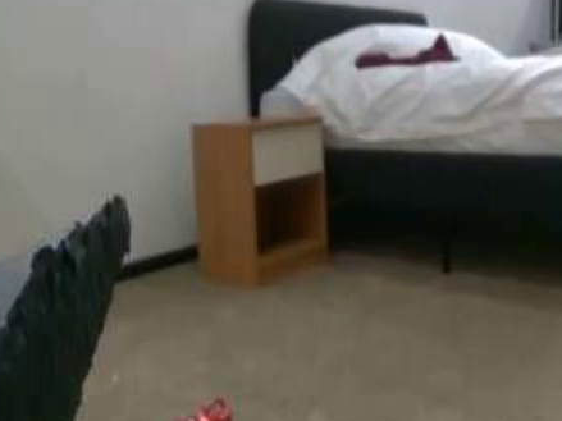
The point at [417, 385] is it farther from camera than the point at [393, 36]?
no
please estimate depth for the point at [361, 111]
2.45 m
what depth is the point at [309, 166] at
2.45 m
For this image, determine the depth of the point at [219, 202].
2.37 m
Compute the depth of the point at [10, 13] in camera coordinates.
2.20 m
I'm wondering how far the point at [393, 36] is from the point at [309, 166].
0.67 m
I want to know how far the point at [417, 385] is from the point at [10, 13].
1.65 m
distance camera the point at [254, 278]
2.28 m
